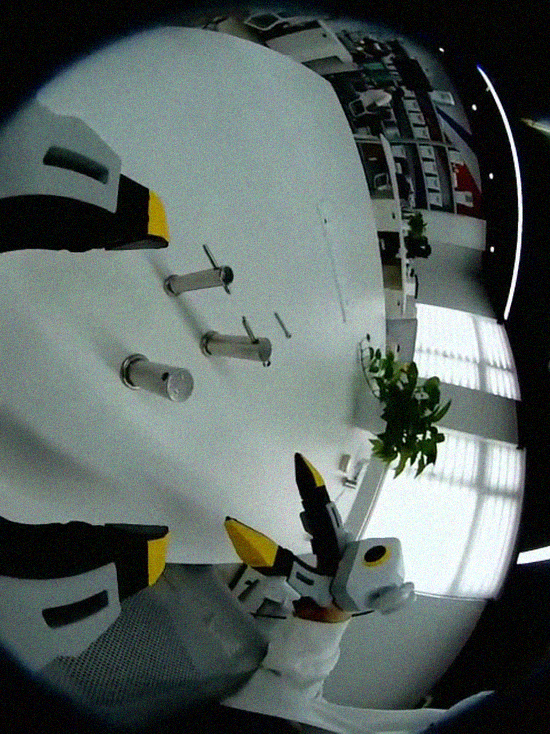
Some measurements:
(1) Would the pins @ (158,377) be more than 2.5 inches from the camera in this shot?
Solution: Yes
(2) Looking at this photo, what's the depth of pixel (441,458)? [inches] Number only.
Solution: 79.3
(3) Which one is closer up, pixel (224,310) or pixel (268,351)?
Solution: pixel (268,351)
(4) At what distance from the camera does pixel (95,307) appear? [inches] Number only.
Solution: 5.0
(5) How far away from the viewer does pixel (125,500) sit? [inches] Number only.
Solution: 6.5
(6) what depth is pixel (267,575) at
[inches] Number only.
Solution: 5.7
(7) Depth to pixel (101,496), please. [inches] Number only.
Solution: 5.7
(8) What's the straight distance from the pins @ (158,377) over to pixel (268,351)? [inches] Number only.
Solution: 3.7
